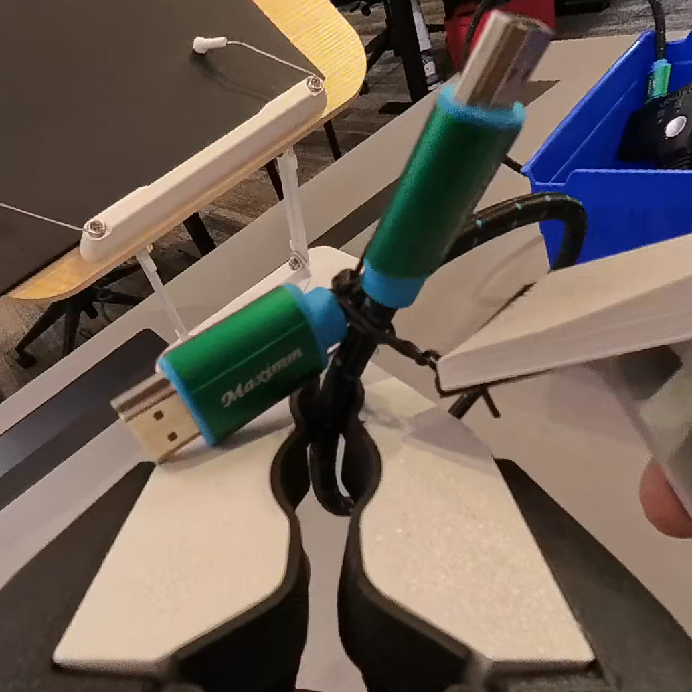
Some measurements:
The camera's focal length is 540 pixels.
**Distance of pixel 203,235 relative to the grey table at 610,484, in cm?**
209.5cm

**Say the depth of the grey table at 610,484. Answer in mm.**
297mm

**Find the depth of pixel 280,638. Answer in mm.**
66mm

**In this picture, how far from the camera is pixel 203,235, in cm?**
219.9cm

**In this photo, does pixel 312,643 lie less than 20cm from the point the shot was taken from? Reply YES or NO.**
NO

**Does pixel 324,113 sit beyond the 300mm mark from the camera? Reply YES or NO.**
YES

